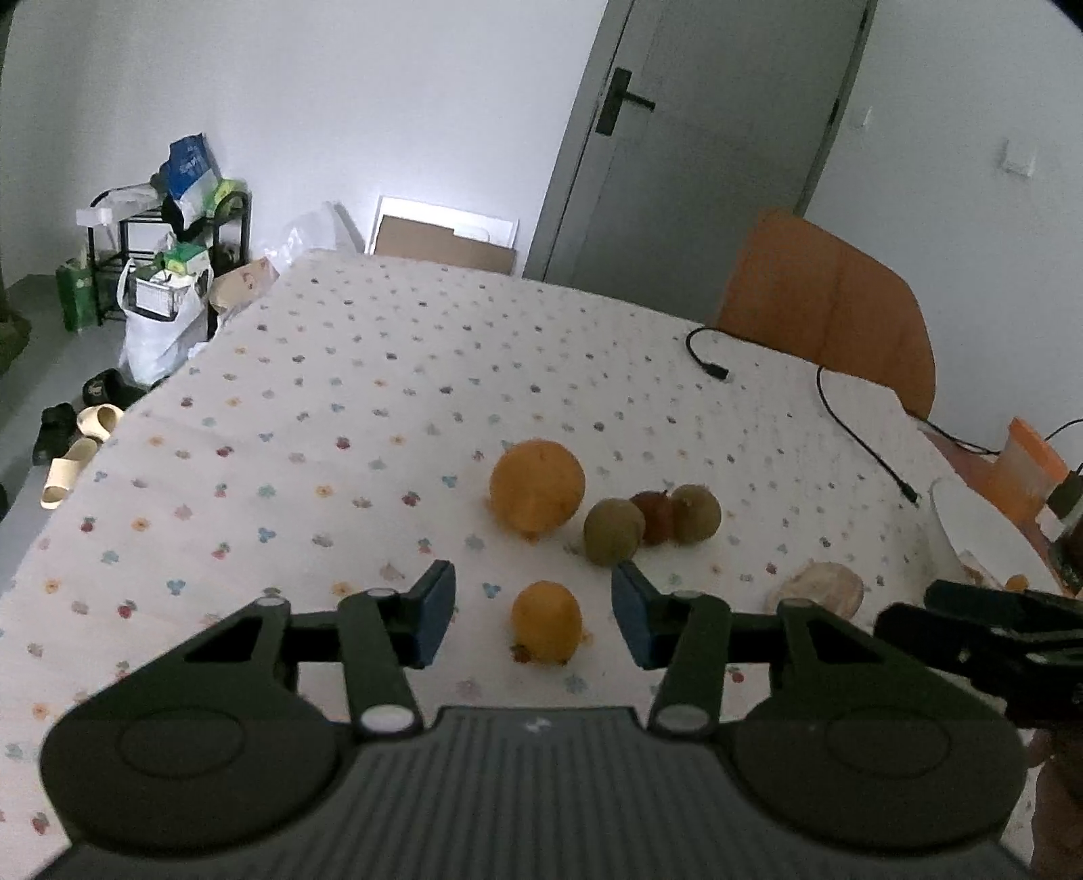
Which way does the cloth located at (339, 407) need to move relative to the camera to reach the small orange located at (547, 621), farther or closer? closer
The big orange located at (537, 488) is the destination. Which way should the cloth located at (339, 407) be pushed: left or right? right
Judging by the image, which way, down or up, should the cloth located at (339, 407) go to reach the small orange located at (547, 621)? down
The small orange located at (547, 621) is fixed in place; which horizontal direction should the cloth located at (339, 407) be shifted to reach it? right
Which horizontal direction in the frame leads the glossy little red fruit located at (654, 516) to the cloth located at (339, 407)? left
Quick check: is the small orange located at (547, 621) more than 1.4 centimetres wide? Yes
